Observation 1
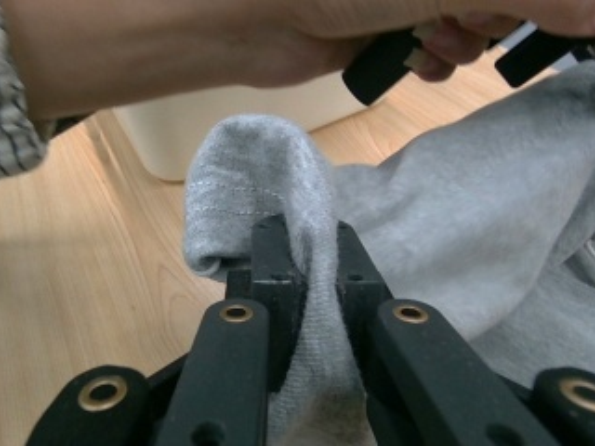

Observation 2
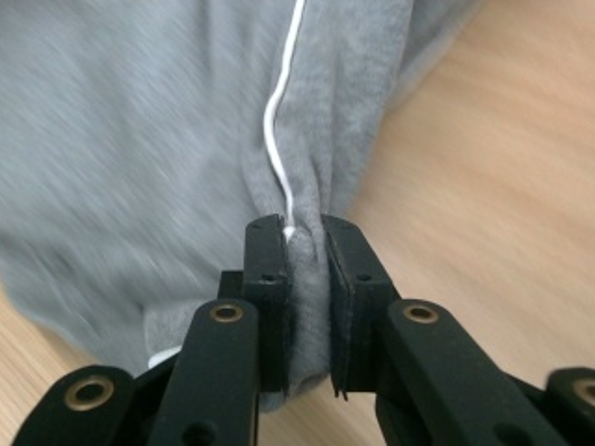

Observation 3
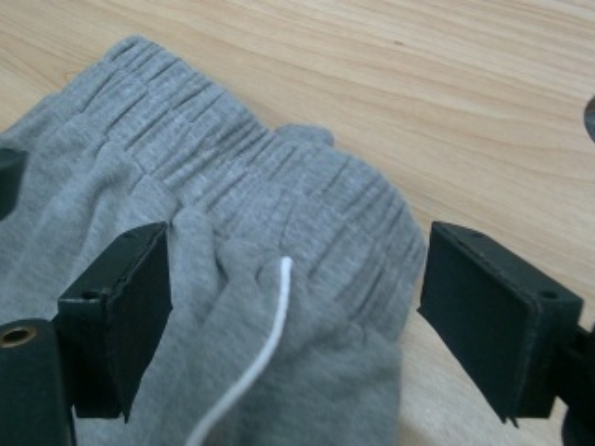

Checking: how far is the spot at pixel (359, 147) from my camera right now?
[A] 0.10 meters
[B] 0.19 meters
B

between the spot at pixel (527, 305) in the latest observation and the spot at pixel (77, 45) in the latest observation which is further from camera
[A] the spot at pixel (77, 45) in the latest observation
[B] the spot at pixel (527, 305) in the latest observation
A

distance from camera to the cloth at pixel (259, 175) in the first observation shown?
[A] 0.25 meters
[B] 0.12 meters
B

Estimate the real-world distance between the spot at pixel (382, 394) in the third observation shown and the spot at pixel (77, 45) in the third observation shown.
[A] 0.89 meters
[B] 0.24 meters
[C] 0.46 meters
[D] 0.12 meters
B

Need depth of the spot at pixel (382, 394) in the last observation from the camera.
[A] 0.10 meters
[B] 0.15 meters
A

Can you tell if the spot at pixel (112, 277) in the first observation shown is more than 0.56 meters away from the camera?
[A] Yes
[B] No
B

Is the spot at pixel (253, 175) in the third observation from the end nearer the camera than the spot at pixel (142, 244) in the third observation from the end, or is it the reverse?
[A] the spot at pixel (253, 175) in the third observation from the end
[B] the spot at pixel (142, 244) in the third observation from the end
A

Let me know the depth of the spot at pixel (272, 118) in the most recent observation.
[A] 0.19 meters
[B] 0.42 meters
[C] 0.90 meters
A

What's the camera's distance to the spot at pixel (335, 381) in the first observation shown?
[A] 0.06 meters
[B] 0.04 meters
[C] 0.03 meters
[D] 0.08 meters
D

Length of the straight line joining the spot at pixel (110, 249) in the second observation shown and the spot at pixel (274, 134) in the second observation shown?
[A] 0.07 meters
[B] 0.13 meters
A

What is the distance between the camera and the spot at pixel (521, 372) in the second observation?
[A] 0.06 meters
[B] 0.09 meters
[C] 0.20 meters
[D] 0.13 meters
D

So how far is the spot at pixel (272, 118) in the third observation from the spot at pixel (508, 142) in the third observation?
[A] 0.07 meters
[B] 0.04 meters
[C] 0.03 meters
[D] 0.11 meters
D

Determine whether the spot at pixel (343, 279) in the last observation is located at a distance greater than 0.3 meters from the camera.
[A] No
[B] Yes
A

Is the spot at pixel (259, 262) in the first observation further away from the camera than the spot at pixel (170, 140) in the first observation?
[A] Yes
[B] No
B

